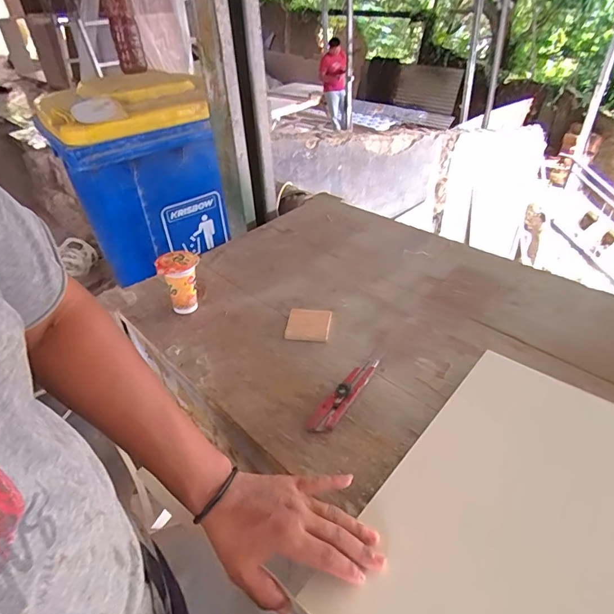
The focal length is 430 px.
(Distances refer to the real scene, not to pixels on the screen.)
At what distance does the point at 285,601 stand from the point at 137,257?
1.10 metres

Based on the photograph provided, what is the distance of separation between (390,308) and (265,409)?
0.944ft

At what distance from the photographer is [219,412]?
0.59 meters

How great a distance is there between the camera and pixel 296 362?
65.2 cm

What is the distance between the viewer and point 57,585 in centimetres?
23.4

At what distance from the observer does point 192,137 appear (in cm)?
120.4

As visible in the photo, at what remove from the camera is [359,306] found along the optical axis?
2.442 ft

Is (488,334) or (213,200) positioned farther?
(213,200)

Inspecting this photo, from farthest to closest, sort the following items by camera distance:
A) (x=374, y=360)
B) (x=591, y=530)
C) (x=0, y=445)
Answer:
(x=374, y=360), (x=591, y=530), (x=0, y=445)

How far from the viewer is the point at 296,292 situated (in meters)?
0.80

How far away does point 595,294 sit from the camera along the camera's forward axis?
742mm

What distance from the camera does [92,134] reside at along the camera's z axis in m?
1.11

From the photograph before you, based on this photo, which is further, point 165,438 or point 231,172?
point 231,172

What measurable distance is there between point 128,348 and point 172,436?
9.0 centimetres

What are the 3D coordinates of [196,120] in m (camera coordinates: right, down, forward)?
(-0.308, -0.521, 1.188)

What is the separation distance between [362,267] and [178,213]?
70.6 cm

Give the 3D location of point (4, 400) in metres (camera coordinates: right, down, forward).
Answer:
(-0.147, 0.046, 0.207)

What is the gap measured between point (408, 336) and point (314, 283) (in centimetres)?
21.7

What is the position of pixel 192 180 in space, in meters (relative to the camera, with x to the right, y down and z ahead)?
(-0.341, -0.380, 1.276)

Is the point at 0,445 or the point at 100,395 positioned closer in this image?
the point at 0,445

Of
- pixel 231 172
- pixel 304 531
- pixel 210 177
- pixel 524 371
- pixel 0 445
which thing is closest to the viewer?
pixel 0 445

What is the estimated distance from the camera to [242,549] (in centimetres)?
37.4

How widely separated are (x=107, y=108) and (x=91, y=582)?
3.737ft
